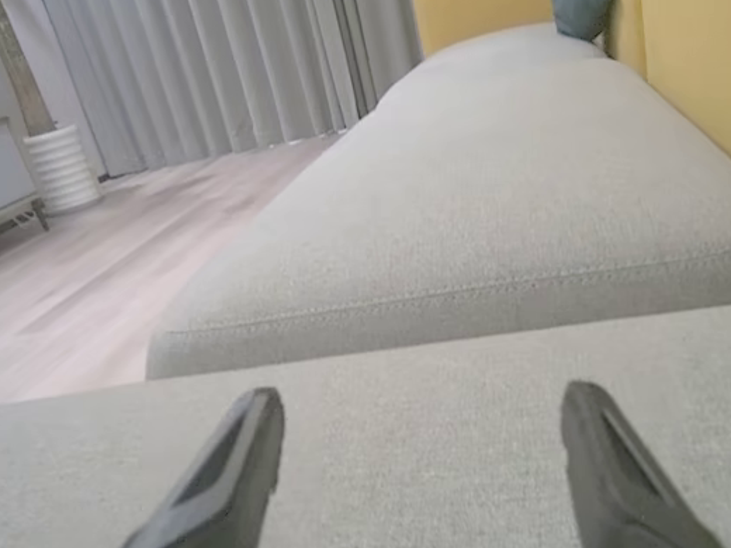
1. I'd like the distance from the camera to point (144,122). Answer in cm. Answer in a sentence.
The range from the camera to point (144,122) is 407.2 centimeters.
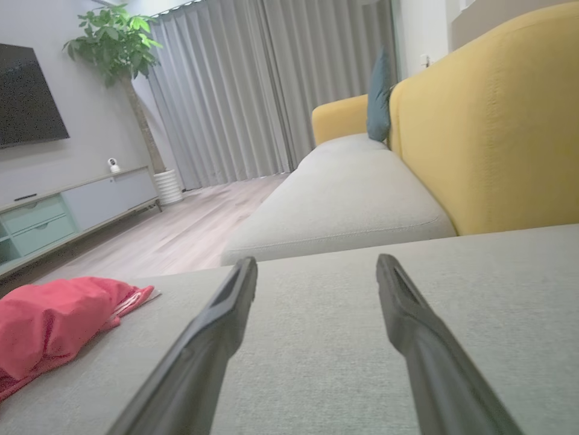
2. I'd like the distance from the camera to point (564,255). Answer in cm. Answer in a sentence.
The range from the camera to point (564,255) is 30.8 centimeters.
